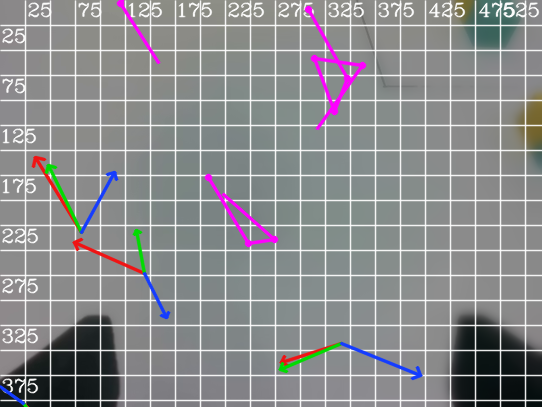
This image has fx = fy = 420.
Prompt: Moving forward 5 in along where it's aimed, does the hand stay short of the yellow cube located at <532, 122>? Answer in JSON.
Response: {"result": true}

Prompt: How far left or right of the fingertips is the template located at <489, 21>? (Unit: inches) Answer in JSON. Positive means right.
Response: {"right_in": 7.3}

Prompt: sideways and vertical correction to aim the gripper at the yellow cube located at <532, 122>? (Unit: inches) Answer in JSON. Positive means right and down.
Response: {"right_in": 7.3, "down_in": -0.2}

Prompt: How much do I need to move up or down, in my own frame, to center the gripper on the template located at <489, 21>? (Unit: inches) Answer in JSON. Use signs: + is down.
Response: {"down_in": -2.9}

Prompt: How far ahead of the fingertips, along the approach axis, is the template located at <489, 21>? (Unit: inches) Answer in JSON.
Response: {"result_in": 11.8}

